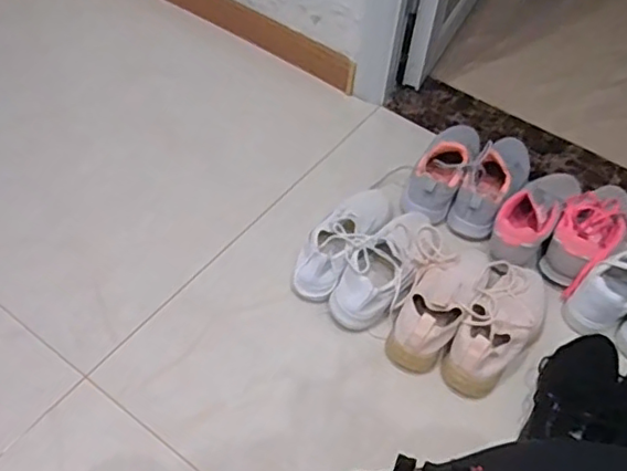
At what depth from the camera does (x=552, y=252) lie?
3.385ft

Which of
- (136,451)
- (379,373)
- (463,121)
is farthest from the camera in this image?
(463,121)

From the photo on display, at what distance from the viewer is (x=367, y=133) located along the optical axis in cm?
126.4

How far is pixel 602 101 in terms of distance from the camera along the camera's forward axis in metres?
1.41

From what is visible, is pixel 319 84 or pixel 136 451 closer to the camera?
pixel 136 451

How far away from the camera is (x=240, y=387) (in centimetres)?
89.9

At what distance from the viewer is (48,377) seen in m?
0.90

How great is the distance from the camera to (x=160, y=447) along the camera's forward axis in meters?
0.84

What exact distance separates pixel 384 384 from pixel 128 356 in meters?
0.37

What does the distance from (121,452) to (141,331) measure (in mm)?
182

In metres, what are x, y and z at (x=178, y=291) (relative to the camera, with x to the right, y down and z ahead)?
(-0.210, 0.087, 1.000)

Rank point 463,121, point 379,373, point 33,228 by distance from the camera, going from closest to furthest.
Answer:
1. point 379,373
2. point 33,228
3. point 463,121

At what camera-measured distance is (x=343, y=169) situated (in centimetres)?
119.9

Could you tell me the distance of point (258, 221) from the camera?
1105 mm

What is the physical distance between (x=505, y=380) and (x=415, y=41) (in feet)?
2.19

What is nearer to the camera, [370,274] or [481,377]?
[481,377]

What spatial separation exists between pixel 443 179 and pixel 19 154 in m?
0.73

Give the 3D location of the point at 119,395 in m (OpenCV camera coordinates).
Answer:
(-0.267, 0.220, 0.887)

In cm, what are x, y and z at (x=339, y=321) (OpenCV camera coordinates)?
(3.9, 12.9, 96.7)

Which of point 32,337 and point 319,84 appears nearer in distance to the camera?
point 32,337

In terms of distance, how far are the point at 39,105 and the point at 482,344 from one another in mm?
853

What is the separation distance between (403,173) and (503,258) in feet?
0.84

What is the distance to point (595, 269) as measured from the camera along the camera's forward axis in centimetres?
98.5
